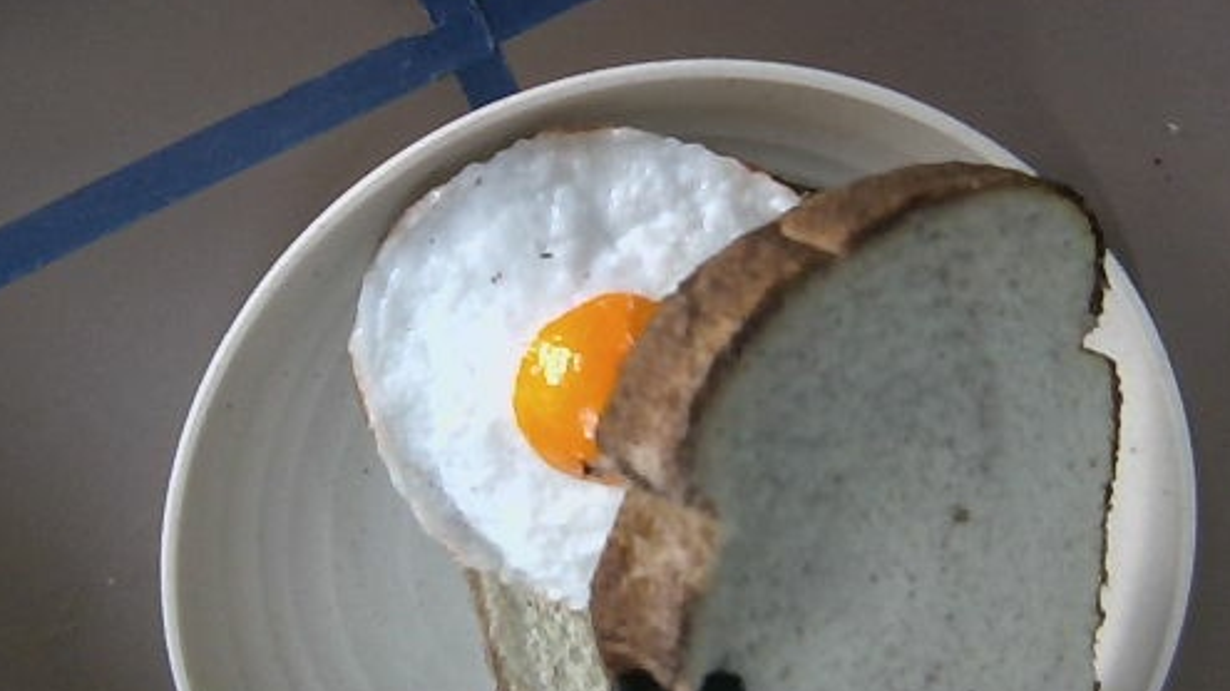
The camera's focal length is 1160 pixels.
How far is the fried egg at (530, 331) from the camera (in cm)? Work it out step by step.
Real span ~ 8.3 cm
Edge pixels: (428, 527), (635, 131)
Span in the image = sqrt((635 - 428)**2 + (527 - 131)**2) = 447 px
Depth = focal length * real span / span in the image = 1160 * 8.3 / 447 = 21.5 cm
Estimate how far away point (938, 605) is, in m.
0.164
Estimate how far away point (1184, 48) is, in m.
0.231
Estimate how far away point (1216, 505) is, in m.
0.255
